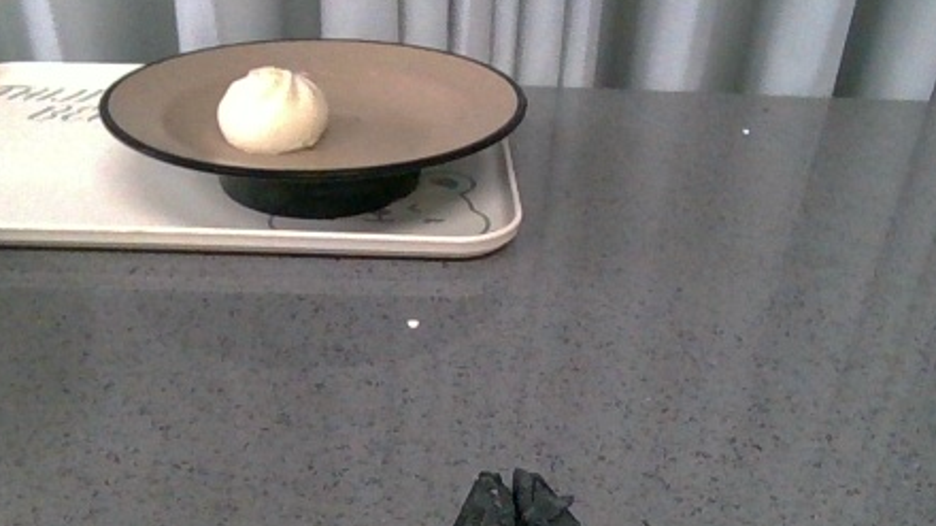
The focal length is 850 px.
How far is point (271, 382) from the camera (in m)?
0.33
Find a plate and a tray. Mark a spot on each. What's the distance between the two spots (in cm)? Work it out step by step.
Plate: at (411, 107), depth ~ 52.6 cm
Tray: at (5, 156), depth ~ 52.2 cm
Offset in the image plane ~ 25.3 cm
Depth offset = 52.6 - 52.2 = 0.4 cm
Total distance = sqrt(offset in the image plane**2 + depth offset**2) = sqrt(25.3**2 + 0.4**2) = 25.3 cm
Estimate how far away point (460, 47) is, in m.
0.65
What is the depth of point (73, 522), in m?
0.26
